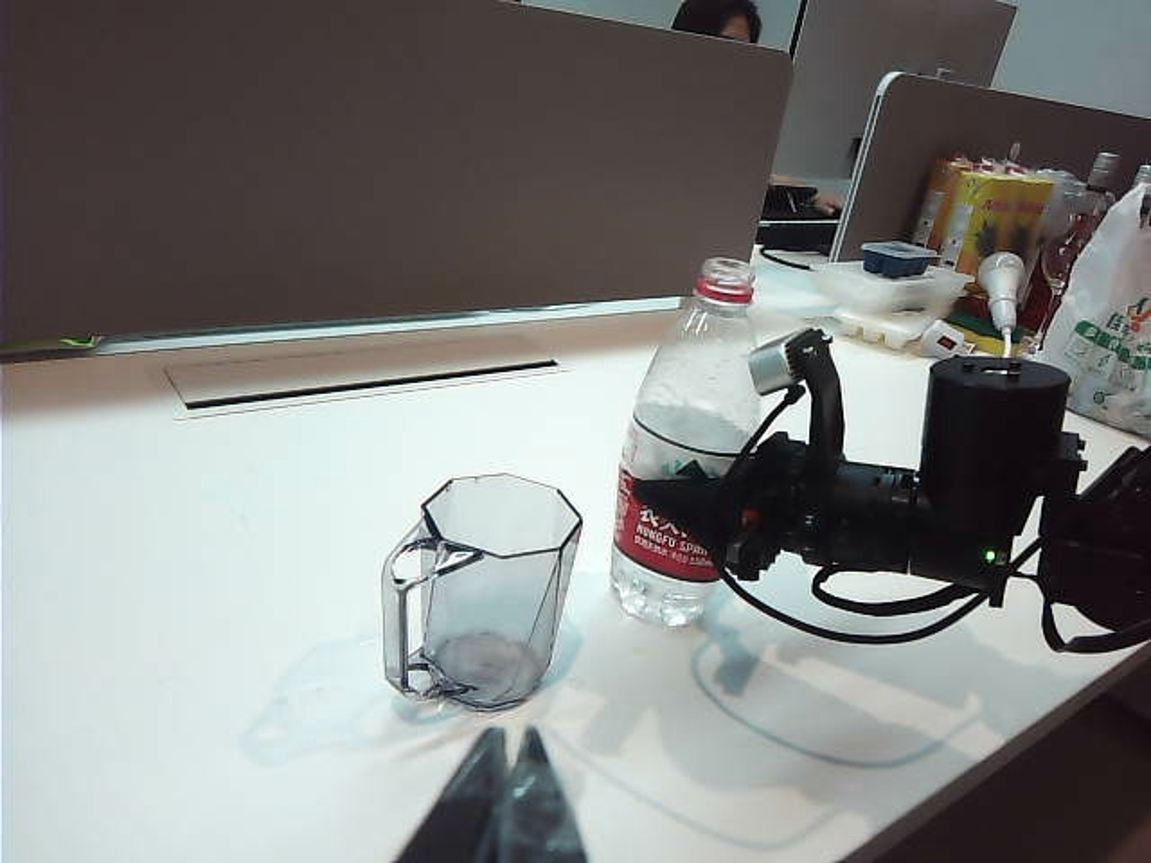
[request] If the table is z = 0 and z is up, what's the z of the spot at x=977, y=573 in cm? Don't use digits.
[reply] Eleven centimetres.
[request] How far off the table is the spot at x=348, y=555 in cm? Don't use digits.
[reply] Zero centimetres.
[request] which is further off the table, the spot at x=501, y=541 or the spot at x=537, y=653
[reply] The spot at x=501, y=541.
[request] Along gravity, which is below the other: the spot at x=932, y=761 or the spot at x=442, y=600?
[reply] The spot at x=932, y=761.
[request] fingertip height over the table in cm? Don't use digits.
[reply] Twenty-five centimetres.
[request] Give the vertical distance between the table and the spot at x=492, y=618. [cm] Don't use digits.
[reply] Six centimetres.
